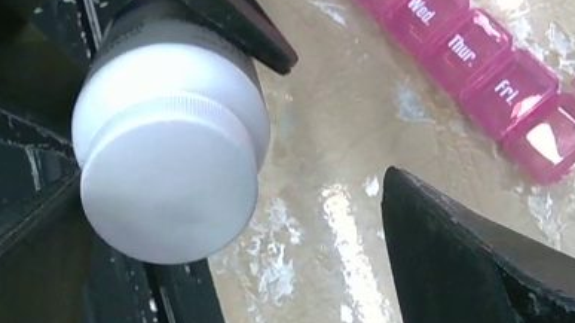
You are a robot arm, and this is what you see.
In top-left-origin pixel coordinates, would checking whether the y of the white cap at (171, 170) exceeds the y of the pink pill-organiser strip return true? yes
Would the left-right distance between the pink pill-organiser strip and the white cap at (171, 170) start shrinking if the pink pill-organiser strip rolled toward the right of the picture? no
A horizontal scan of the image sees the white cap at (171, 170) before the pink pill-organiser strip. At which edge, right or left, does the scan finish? right
